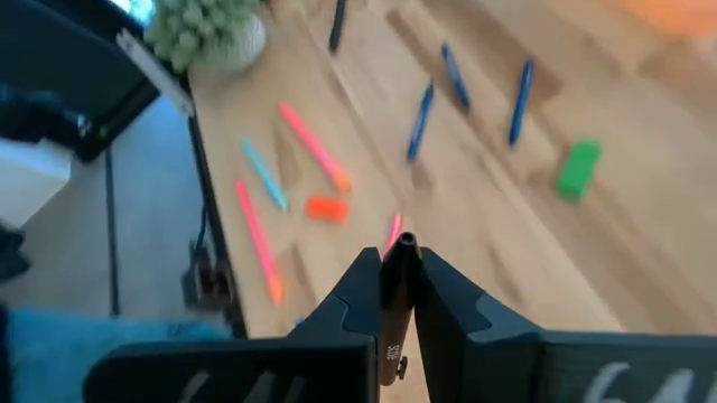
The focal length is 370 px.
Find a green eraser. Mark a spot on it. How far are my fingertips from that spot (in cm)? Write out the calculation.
Where the fingertips would meet: at (401, 264), depth: about 10.9 cm
Green eraser: at (578, 168), depth: about 29.3 cm
Ahead = object depth - fingertip depth = 29.3 - 10.9 = 18.4 cm
Right of the fingertips: about 16.1 cm
Down from the fingertips: about -4.6 cm
Distance = sqrt(ahead^2 + right^2 + down^2) = sqrt(18.4^2 + 16.1^2 + (-4.6)^2) = 24.9 cm
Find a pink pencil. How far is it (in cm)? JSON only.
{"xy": [275, 283], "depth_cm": 40.1}
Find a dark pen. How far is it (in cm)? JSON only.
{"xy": [446, 52], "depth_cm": 39.2}
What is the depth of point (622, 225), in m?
0.27
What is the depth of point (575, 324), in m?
0.26
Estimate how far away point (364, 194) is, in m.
0.39
